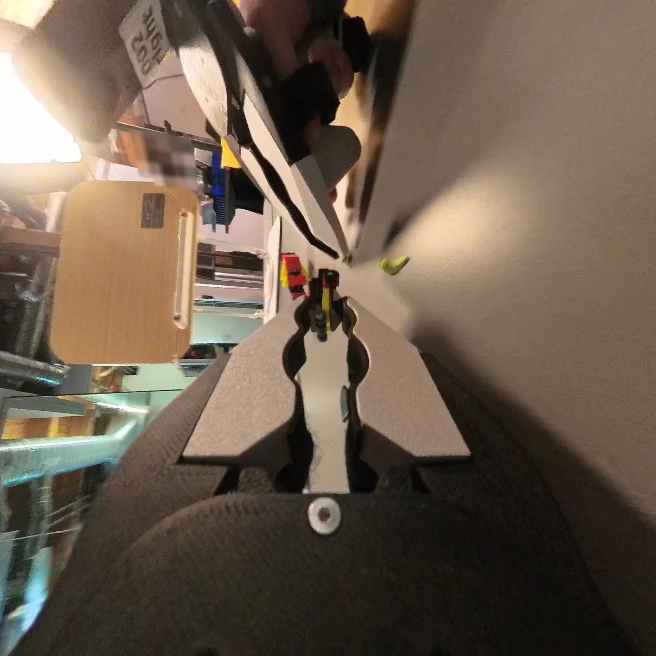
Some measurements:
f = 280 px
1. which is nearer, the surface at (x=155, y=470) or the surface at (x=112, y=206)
the surface at (x=155, y=470)
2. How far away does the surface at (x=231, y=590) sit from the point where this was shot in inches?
1.6 inches
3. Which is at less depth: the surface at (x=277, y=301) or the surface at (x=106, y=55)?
the surface at (x=106, y=55)
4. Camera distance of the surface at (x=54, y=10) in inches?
4.9 inches
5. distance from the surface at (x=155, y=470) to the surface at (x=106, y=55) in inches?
7.7 inches
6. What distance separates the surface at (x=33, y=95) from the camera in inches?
5.0 inches
